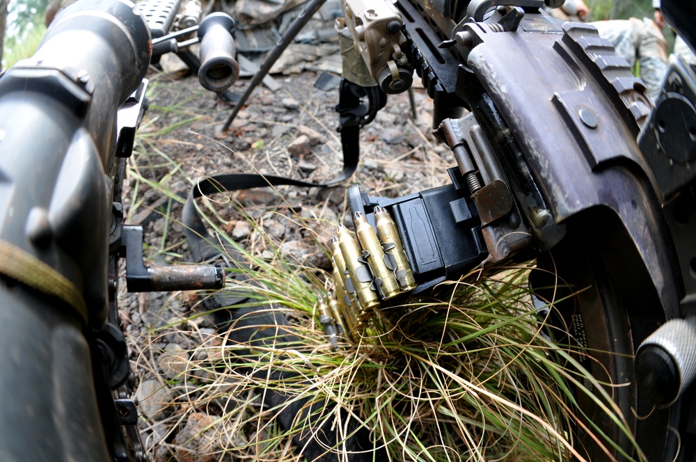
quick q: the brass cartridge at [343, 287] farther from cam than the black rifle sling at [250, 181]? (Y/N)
N
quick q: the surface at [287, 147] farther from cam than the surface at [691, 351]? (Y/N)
Y
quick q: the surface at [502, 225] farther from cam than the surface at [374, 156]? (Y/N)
N
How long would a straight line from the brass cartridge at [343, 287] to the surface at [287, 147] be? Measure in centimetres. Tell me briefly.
29.1 centimetres or so.
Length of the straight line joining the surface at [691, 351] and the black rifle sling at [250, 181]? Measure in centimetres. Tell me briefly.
Looks like 37.5 centimetres.
